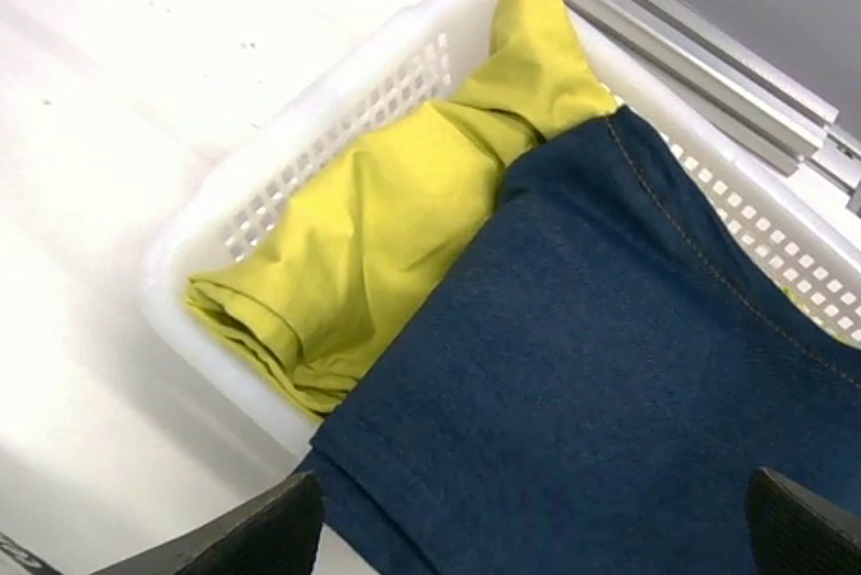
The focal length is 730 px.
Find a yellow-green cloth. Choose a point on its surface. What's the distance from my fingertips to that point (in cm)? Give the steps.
Where the fingertips would meet: at (530, 484), depth ≈ 14.9 cm
Yellow-green cloth: at (377, 227), depth ≈ 36.6 cm
Ahead = object depth - fingertip depth = 36.6 - 14.9 = 21.7 cm
Right of the fingertips ≈ -8.0 cm
Down from the fingertips ≈ -10.3 cm
Total distance = √(ahead² + right² + down²) = √(21.7² + (-8.0)² + (-10.3)²) = 25.3 cm
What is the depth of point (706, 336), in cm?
33.8
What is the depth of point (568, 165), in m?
0.363
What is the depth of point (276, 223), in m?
0.333
